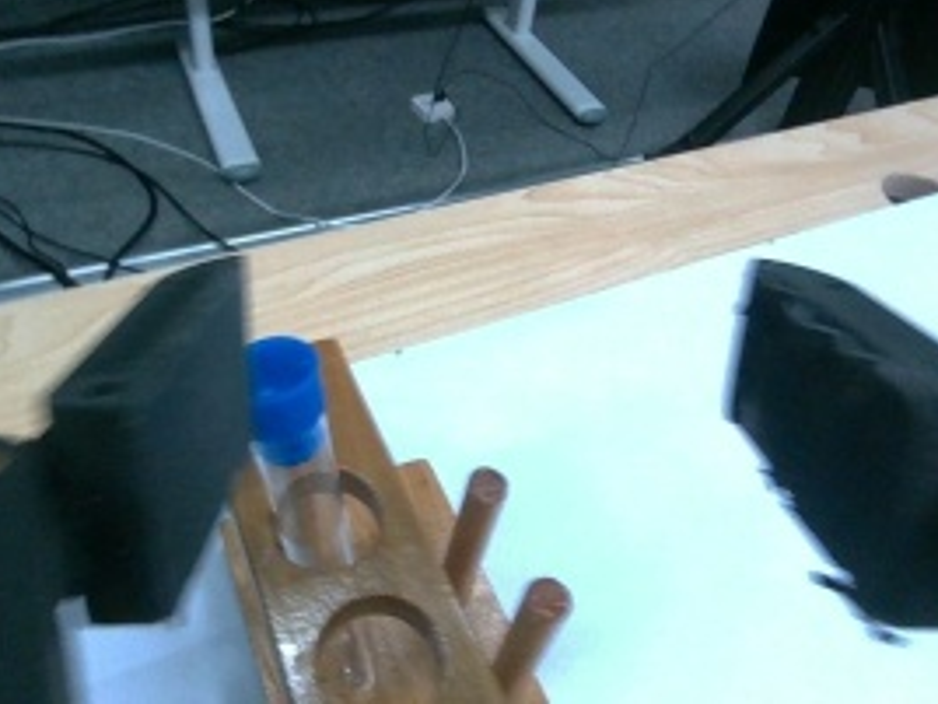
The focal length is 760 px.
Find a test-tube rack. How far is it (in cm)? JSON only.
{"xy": [411, 604], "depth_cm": 14.3}
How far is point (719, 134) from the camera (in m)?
1.51
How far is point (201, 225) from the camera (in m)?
1.27
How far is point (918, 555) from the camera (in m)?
0.07
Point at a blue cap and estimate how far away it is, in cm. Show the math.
Pixel: (285, 397)
Edges: (287, 337), (287, 464)
Apparent span = 464 - 337 = 127 px
Actual span ≈ 2.3 cm
Distance = focal length · actual span / apparent span = 760 · 2.3 / 127 = 13.8 cm
